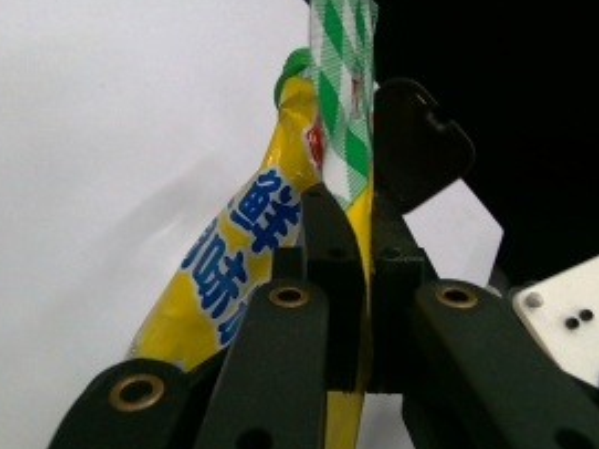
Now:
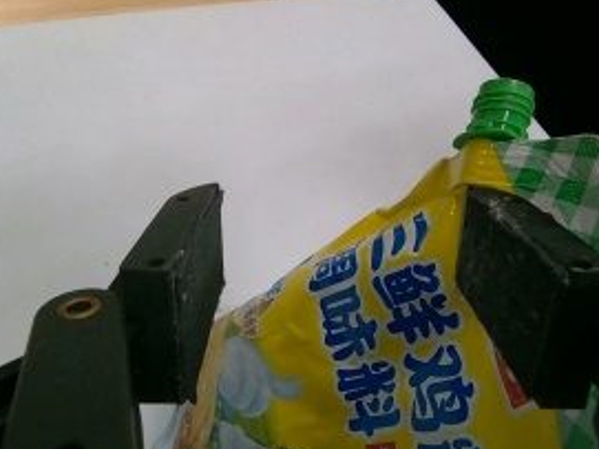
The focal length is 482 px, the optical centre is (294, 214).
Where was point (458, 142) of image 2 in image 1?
moved
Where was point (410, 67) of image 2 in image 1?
[209, 13]
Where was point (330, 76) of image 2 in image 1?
[104, 32]
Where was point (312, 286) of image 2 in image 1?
moved
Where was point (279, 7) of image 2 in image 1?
out of view
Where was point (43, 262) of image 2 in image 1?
out of view
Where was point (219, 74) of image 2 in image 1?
out of view
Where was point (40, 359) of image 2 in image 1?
on the gripper
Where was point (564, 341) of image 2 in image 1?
on the gripper
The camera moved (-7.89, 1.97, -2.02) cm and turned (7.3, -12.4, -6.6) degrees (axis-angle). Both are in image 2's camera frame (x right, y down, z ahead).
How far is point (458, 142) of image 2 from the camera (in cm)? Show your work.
Same point in image 1: it moved, so can't triangulate
Depth by eye ≈ 13.8 cm
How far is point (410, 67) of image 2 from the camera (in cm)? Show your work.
Same point in image 1: (209, 13)
Lens distortion: small
With the camera's turn undone = (209, 13) rotated by (-7.3, 12.4, 6.6) degrees = (334, 81)
Parallax in x = 334 − 410 = -76 px
Pixels from centre = 334 − 294 = 40 px
Depth = (focal length × move right − pixels from centre × move ahead) / parallax = (482 × (-7.89) − 40 × (-2.02)) / (-76) = (-3802.98 − (-80.8)) / (-76) = -3722.18 / (-76) = 49.0 cm
